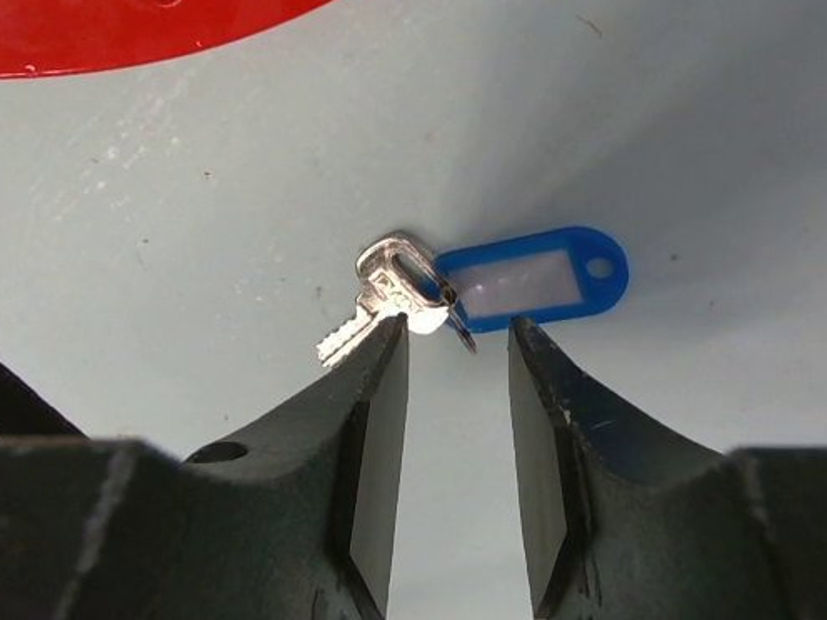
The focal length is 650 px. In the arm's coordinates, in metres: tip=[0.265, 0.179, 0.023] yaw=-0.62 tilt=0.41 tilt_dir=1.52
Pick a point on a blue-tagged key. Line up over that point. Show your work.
Blue-tagged key: at (567, 272)
Where the gripper would land: (469, 296)
Error right in the picture ≈ 0.022 m
Error up in the picture ≈ 0.010 m
Picture right, in the arm's axes = (cos(yaw), sin(yaw)) = (cos(-0.62), sin(-0.62)) = (0.814, -0.581)
Picture up, in the arm's axes = (-sin(yaw), cos(yaw)) = (0.581, 0.814)
Move = error right × picture right + error up × picture up = 0.022 × (0.814, -0.581) + 0.010 × (0.581, 0.814) = (0.024, -0.005) m
New position = tip + move = (0.265, 0.179) + (0.024, -0.005) = (0.289, 0.174) m
Length of the move = √(0.024² + (-0.005)²) = 0.025 m
Already lined up (within 0.02 m)? 0.025 ≥ 0.02, so no
